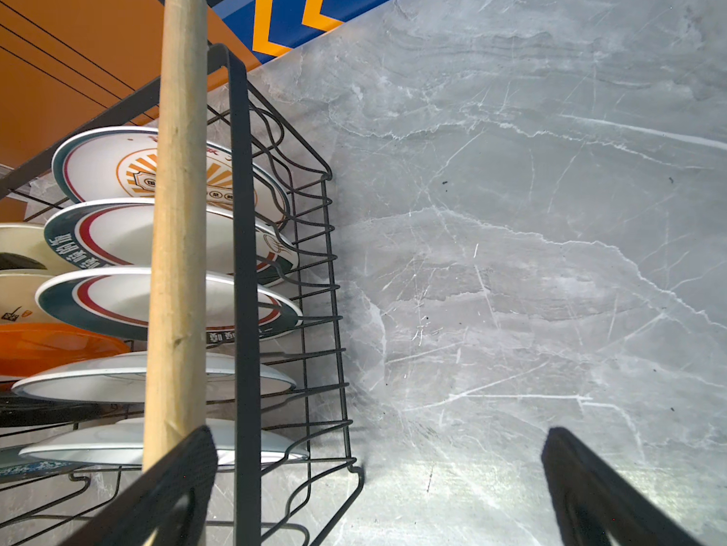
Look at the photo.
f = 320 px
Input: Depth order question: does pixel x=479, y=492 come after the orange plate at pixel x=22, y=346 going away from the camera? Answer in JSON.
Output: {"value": false}
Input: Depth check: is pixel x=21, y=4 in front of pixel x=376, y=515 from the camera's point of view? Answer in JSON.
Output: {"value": false}
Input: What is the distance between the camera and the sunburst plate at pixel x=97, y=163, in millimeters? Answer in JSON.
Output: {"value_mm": 260}
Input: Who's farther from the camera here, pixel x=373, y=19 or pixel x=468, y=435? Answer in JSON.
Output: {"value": "pixel x=373, y=19"}
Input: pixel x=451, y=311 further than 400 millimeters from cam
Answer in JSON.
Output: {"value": false}
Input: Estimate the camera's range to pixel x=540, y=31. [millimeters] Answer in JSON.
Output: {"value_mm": 279}
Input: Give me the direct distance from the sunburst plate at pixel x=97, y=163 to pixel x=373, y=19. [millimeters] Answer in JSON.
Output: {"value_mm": 314}
